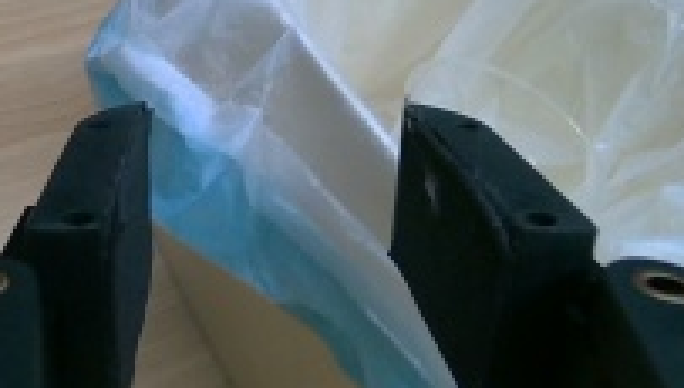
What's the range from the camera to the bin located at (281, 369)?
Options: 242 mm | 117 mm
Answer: 242 mm
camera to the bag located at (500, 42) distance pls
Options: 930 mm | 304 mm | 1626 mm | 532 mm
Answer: 304 mm
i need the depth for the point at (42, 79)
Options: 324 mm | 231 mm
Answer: 324 mm
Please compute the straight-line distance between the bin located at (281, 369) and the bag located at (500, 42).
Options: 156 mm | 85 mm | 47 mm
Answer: 156 mm
